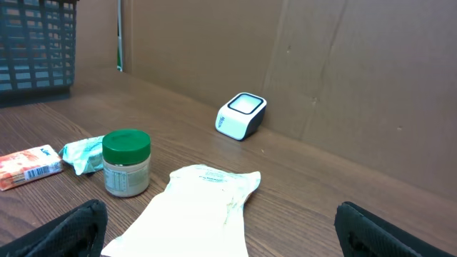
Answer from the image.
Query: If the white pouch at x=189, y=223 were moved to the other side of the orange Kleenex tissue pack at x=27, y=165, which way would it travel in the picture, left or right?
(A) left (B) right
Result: A
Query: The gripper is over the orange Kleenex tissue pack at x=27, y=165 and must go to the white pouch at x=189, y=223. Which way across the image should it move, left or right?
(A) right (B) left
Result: A
